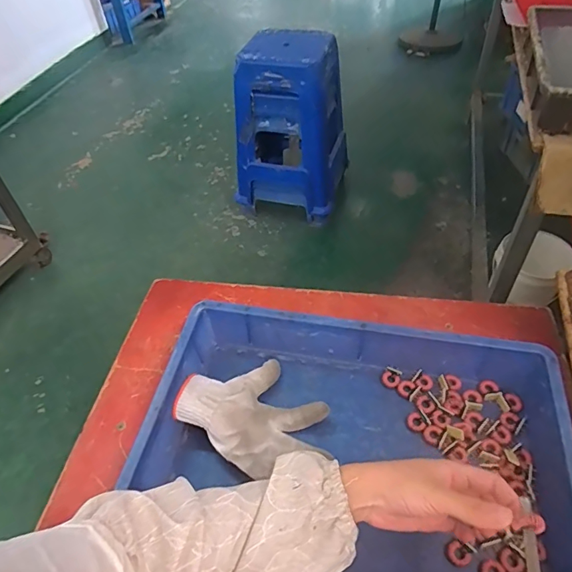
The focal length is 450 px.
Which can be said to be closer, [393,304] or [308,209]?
[393,304]

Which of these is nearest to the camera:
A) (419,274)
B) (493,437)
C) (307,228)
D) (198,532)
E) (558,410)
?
(198,532)

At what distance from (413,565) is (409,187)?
1.739 metres

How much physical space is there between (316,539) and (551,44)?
7.239 feet

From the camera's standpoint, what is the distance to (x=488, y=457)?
498mm

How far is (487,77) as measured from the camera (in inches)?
89.19

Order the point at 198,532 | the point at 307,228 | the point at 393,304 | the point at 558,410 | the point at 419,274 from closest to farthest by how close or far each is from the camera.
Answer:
1. the point at 198,532
2. the point at 558,410
3. the point at 393,304
4. the point at 419,274
5. the point at 307,228

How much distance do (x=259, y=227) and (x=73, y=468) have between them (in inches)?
54.17

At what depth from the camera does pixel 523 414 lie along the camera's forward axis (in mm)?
530

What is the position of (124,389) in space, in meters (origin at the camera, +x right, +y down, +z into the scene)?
(-0.217, 0.139, 0.599)

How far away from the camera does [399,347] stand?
0.555m

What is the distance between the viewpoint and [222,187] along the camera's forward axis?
6.694 ft

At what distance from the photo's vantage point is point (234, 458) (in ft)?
1.570

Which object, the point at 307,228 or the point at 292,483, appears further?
the point at 307,228

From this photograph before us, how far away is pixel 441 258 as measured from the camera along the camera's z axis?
162.0 centimetres

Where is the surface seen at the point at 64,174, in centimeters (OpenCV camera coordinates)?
(-108.8, -54.8, 220.0)

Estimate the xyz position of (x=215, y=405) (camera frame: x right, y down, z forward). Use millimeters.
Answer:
(-78, 133, 499)

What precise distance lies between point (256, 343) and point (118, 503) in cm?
29.7

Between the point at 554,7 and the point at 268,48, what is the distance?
85.3 cm

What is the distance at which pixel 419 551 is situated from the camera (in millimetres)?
454

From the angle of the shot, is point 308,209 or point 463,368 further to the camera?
point 308,209

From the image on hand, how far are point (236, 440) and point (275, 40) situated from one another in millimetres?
1470

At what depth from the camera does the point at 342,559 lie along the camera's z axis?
0.370 metres
